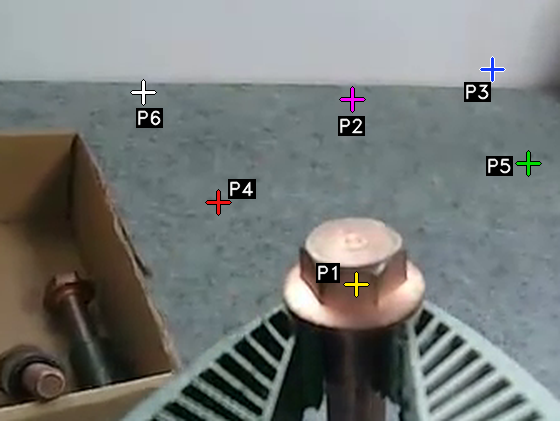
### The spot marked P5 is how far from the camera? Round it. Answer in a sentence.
It's about 0.54 m away.

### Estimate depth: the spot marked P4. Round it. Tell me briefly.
Roughly 0.41 m.

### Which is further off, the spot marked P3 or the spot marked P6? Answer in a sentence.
The spot marked P3, it's more distant.

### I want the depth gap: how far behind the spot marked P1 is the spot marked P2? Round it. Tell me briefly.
About 0.44 m further away.

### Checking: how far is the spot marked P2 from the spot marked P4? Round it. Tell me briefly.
Best guess: 0.18 m.

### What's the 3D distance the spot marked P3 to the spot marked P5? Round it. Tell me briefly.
Estimated: 0.12 m.

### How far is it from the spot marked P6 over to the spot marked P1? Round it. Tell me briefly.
Straight line: 0.39 m.

